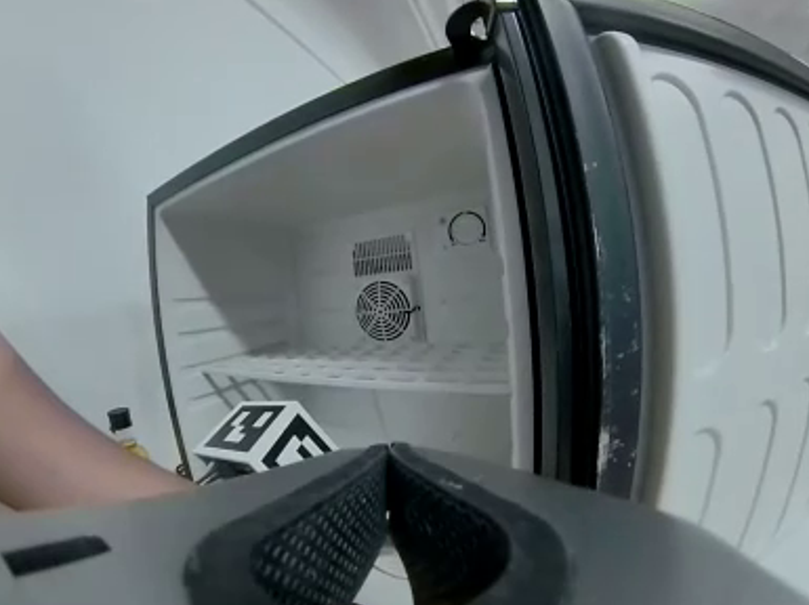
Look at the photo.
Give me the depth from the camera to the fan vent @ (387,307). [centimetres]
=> The depth is 39.3 cm.
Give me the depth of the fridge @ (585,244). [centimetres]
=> The depth is 10.2 cm.
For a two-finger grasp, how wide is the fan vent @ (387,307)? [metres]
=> roughly 0.073 m
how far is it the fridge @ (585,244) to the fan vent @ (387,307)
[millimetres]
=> Around 304 mm.
